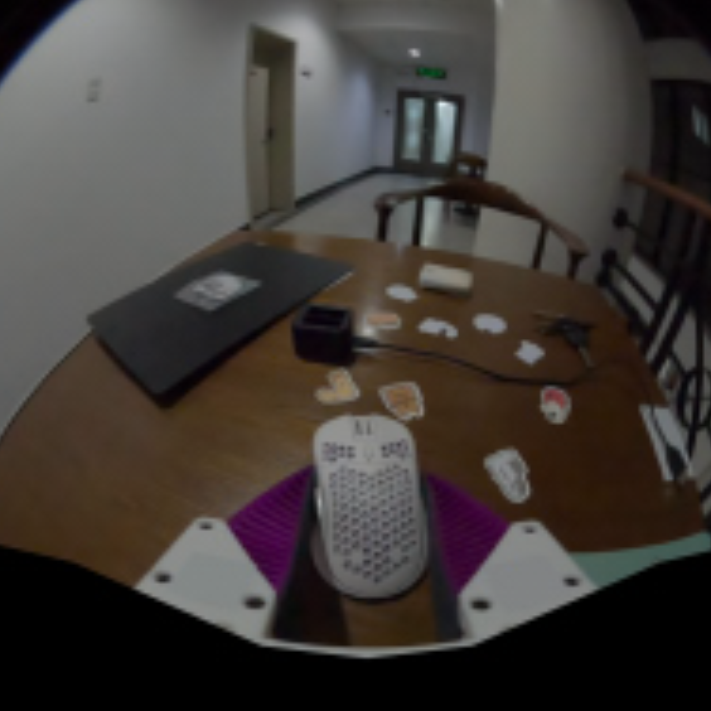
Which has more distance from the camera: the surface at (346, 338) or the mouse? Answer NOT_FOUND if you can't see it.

the surface at (346, 338)

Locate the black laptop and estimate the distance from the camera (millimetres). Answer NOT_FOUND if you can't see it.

(209, 315), 345 mm

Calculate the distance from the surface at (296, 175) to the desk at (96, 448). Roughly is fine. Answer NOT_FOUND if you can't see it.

3968 mm

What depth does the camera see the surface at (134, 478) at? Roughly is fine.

191 mm

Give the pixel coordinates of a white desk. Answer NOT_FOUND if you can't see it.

NOT_FOUND

